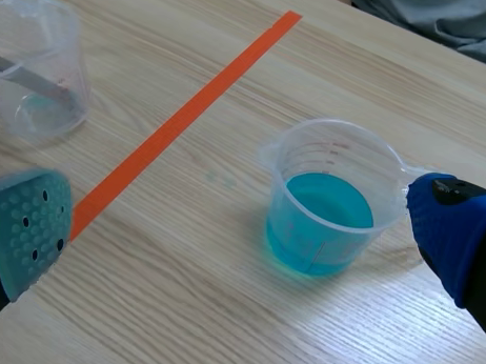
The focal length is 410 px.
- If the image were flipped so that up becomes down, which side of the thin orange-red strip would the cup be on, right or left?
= right
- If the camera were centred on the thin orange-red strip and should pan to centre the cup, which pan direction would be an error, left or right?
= left
